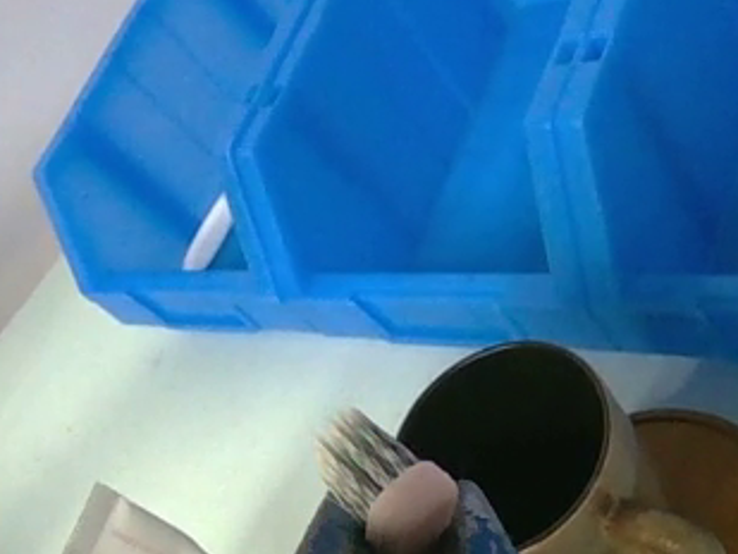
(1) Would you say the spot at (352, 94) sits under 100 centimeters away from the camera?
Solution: yes
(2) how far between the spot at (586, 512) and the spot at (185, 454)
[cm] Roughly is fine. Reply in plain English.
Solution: Taking depth into account, the spot at (586, 512) and the spot at (185, 454) are 31 centimeters apart.
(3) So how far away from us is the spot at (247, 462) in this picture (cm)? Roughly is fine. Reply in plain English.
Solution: The distance from the camera to the spot at (247, 462) is 49 centimeters.
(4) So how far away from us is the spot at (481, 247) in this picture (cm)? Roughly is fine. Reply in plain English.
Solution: From the lens, the spot at (481, 247) is about 48 centimeters away.
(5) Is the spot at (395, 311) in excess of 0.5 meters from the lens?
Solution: no
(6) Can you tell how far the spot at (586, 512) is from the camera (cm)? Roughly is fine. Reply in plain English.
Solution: From where the picture was taken, the spot at (586, 512) is about 25 centimeters away.
